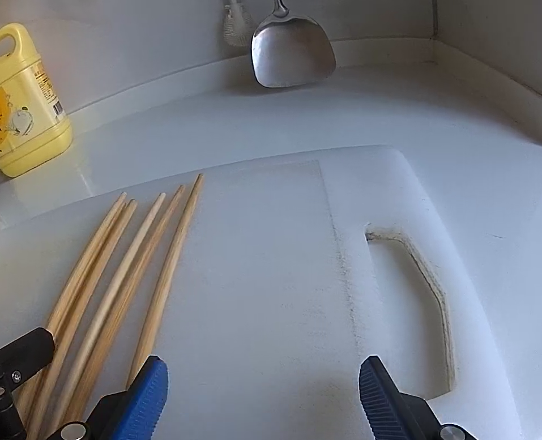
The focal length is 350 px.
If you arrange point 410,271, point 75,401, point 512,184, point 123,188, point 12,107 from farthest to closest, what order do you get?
point 12,107, point 123,188, point 512,184, point 410,271, point 75,401

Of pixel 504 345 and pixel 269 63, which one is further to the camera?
pixel 269 63

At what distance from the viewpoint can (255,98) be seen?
0.395 metres

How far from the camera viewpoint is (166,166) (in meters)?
0.300

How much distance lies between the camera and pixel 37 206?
0.319 m

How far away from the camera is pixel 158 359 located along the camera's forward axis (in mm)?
107

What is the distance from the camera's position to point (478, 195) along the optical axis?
20.6 centimetres

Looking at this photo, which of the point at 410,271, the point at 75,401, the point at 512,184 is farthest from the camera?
the point at 512,184

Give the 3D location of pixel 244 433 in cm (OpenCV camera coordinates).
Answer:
(-0.9, 7.7, 10.9)

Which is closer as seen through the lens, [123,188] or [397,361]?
[397,361]

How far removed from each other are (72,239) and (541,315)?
0.301 metres

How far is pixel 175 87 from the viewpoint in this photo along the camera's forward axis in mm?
461

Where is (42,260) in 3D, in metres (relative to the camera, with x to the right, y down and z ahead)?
(-0.172, 0.023, 0.221)

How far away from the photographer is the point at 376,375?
94mm

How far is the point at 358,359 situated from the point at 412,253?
66 mm

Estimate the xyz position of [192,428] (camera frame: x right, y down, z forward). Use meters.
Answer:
(-0.030, 0.078, 0.113)

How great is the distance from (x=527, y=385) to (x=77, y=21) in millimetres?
595

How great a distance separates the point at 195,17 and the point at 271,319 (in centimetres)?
43.1

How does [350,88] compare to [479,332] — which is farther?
[350,88]

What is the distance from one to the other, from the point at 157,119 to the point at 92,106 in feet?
0.455

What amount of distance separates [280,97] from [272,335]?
31.0cm

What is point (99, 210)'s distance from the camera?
0.824 ft

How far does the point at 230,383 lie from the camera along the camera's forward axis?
12.7 centimetres
